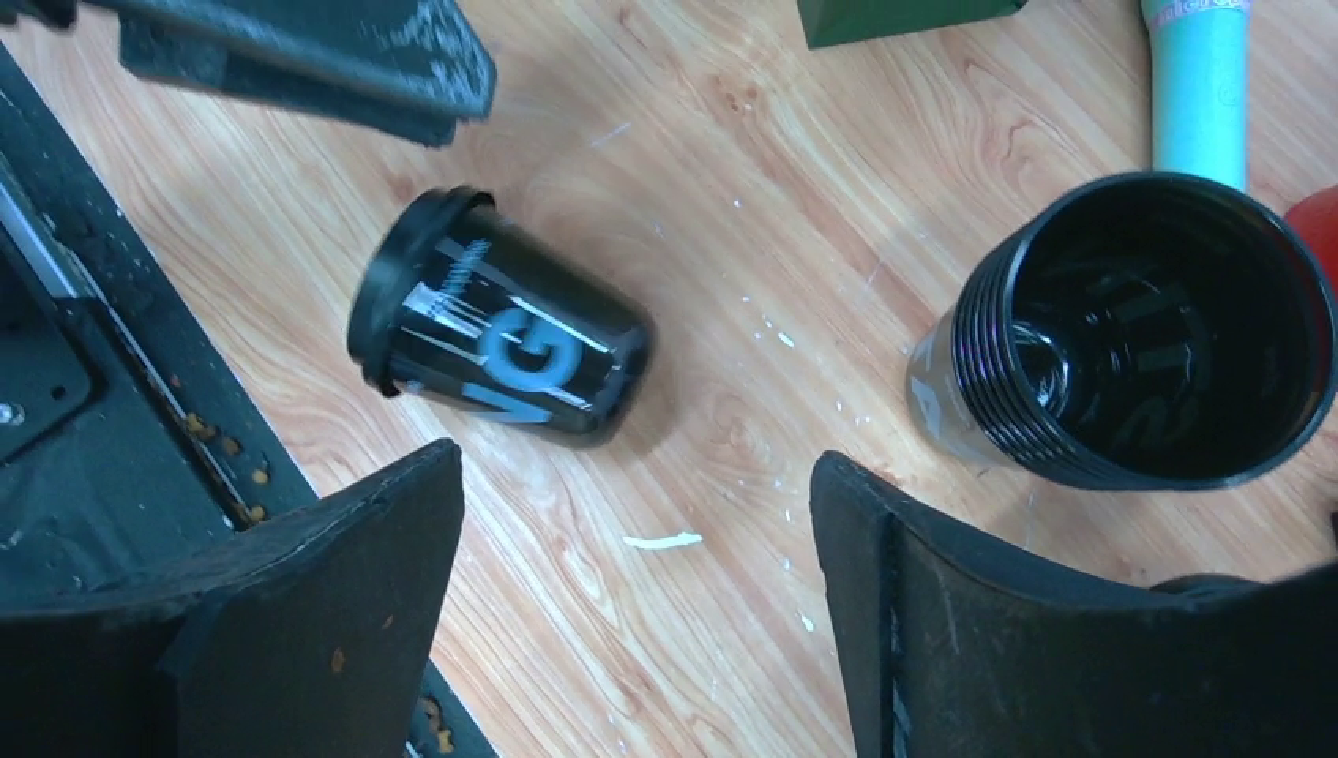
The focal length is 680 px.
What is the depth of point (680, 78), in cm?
33.8
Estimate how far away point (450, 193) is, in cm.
25.0
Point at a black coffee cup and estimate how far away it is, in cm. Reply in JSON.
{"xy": [489, 330], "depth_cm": 23.9}
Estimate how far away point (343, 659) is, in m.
0.094
